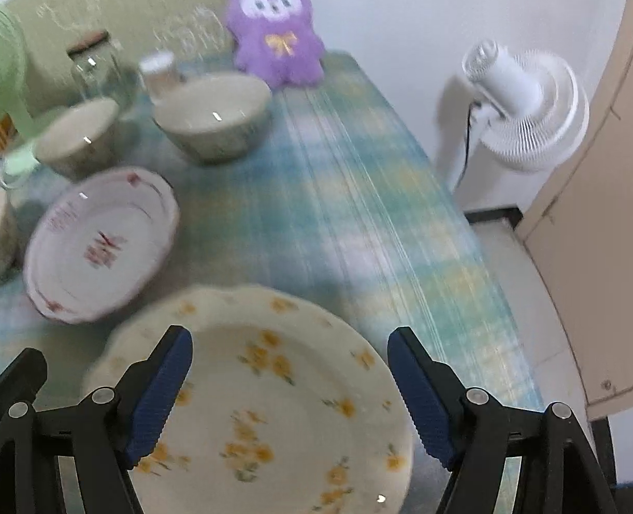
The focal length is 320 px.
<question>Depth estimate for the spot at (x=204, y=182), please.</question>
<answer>~0.315 metres</answer>
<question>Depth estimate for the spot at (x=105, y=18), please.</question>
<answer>~0.338 metres</answer>
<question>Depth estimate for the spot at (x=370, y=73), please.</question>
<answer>~0.580 metres</answer>
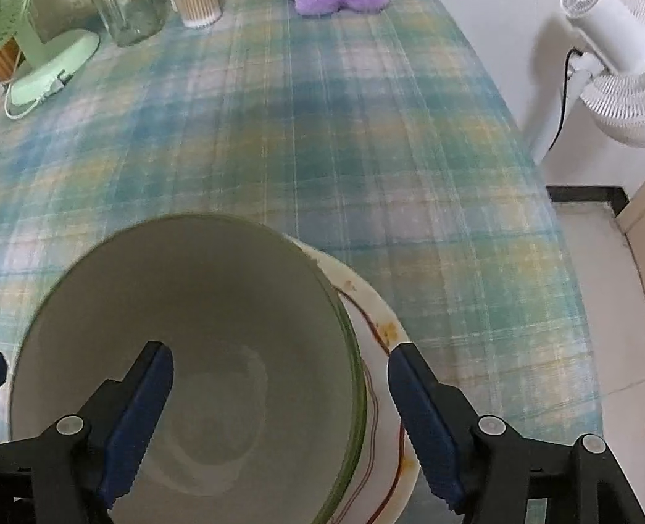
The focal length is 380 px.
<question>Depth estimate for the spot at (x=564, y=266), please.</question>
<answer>~0.241 metres</answer>
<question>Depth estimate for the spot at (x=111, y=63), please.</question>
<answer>~0.397 metres</answer>
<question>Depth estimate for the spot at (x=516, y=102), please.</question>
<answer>~0.712 metres</answer>
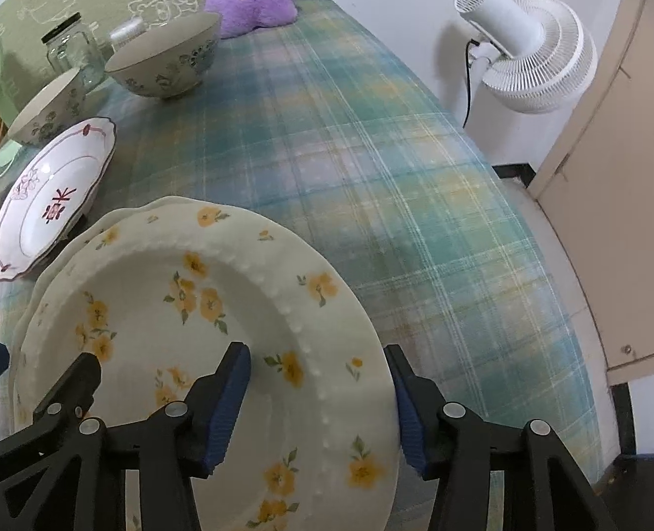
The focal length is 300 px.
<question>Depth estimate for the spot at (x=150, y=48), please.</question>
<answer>~0.227 metres</answer>
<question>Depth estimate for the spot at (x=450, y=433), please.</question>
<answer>~0.068 metres</answer>
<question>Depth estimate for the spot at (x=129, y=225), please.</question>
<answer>~0.132 metres</answer>
